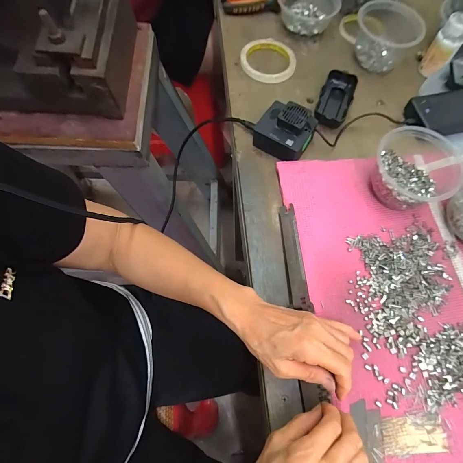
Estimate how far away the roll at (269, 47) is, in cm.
49.8
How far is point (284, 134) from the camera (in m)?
0.404
